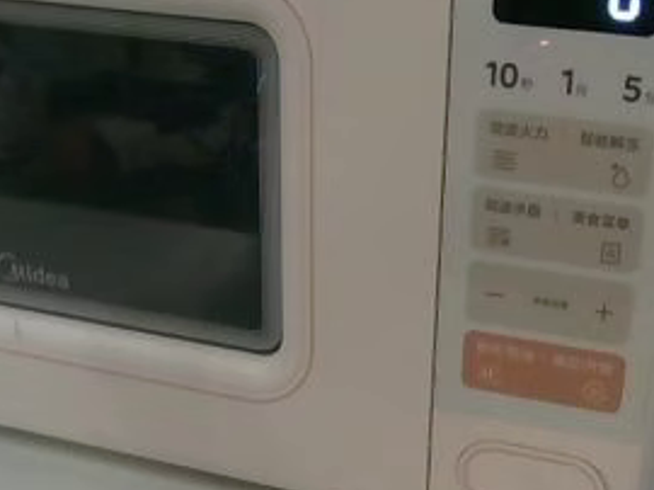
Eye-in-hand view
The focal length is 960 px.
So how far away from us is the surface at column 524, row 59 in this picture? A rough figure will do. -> 12in
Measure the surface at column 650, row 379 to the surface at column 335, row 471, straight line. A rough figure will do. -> 5in
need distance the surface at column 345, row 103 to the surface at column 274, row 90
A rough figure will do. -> 1in
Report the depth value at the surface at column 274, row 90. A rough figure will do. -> 14in
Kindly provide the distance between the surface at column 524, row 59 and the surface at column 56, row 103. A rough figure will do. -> 7in
